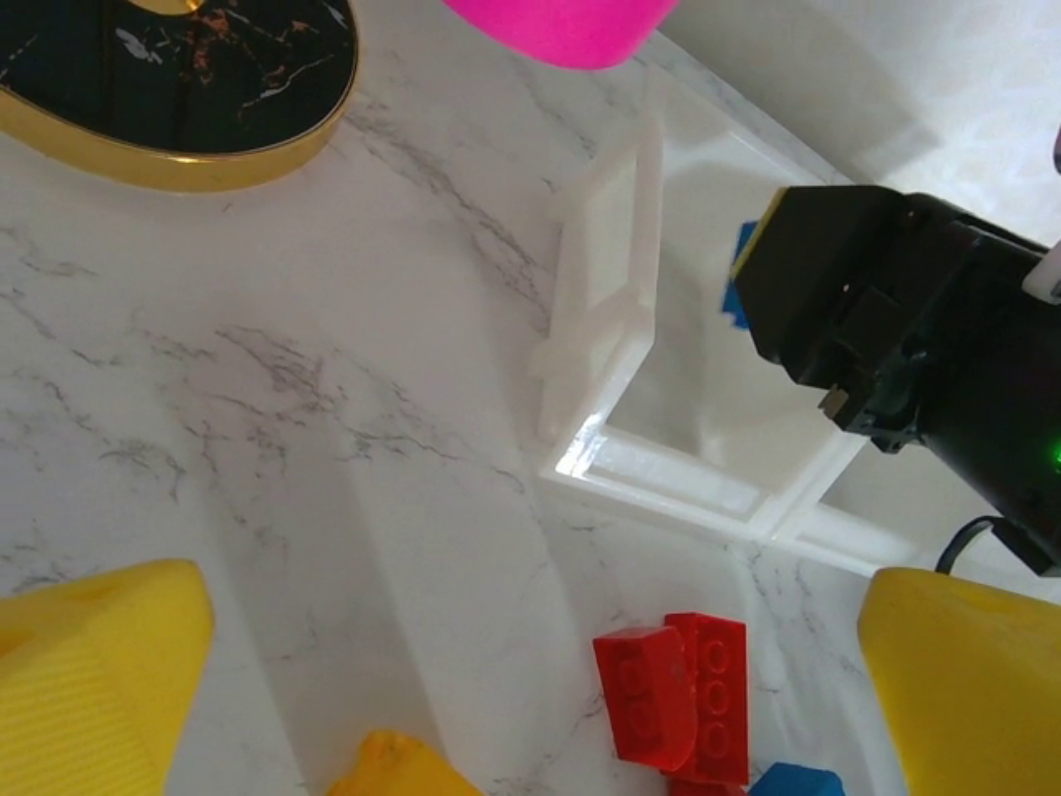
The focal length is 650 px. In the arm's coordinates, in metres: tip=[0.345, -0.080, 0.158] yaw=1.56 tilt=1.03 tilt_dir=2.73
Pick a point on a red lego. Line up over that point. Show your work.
Red lego: at (642, 670)
Where the gripper would land: (288, 629)
Error right in the image ≈ 0.128 m
Error up in the image ≈ -0.012 m
Image right, in the arm's axes = (cos(yaw), sin(yaw)) = (cos(1.56), sin(1.56)) = (0.011, 1.000)
Image up, in the arm's axes = (-sin(yaw), cos(yaw)) = (-1.000, 0.011)
Move = error right × image right + error up × image up = 0.128 × (0.011, 1.000) + (-0.012) × (-1.000, 0.011) = (0.013, 0.128) m
Goal = tip + move = (0.345, -0.080) + (0.013, 0.128) = (0.358, 0.048) m
Distance to move = √(0.013² + 0.128²) = 0.129 m
Lined up already (within 0.02 m)? 0.129 ≥ 0.02, so no
